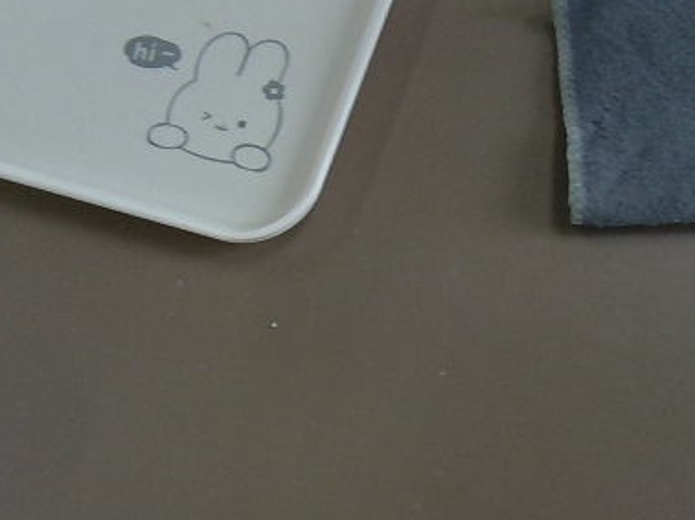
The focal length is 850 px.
Next, the distance between the point at (131,100) and the point at (497,331). I need it in m. Just the number. 0.200
Q: distance between the point at (289,289) and the point at (348,70) in m? Just the number. 0.104
distance the point at (478,467) and the point at (497,144)
I need it in m. Just the number. 0.139
Checking: how far is the point at (289,289) from my camera right now in m? Just the number. 0.365
